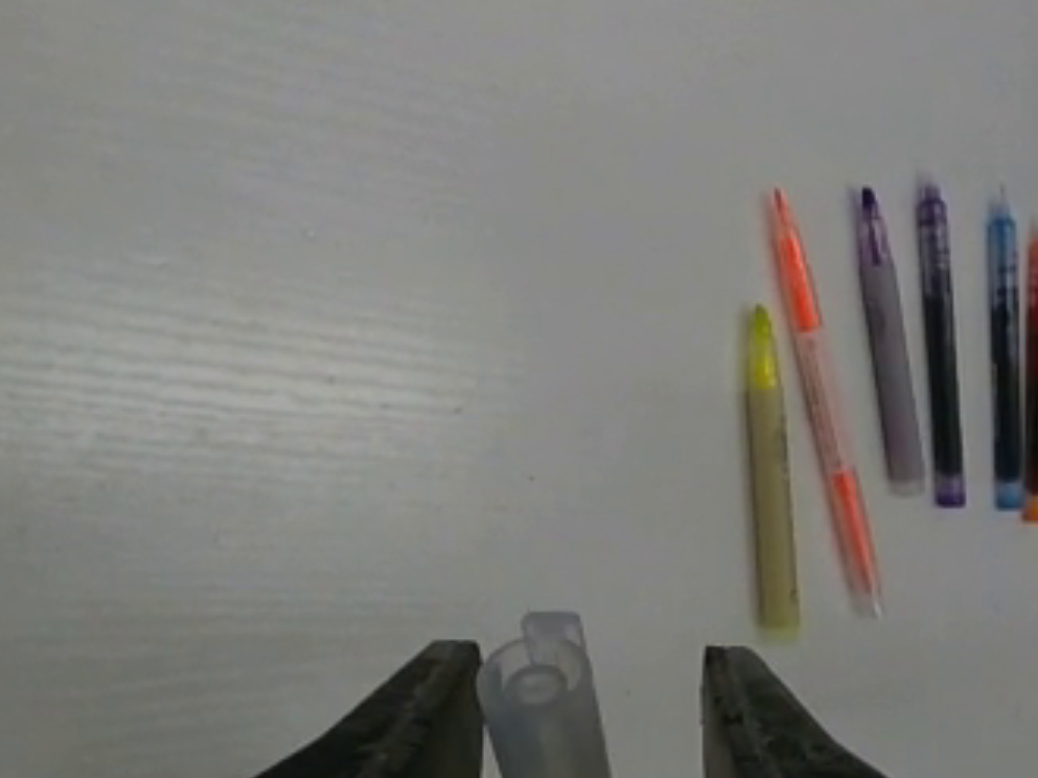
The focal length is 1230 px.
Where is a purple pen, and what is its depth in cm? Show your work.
Pixel: (876, 265)
Edge pixels: (866, 189), (909, 490)
Size in the image = √((909 - 866)² + (490 - 189)²) = 304 px
Physical size ≈ 10.3 cm
Distance from the camera = focal length × physical size / size in the image = 1230 × 10.3 / 304 = 41.7 cm
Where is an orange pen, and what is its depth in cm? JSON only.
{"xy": [801, 302], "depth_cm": 38.7}
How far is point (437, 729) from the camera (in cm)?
12.5
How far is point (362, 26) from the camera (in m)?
0.29
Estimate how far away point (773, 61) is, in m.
0.38
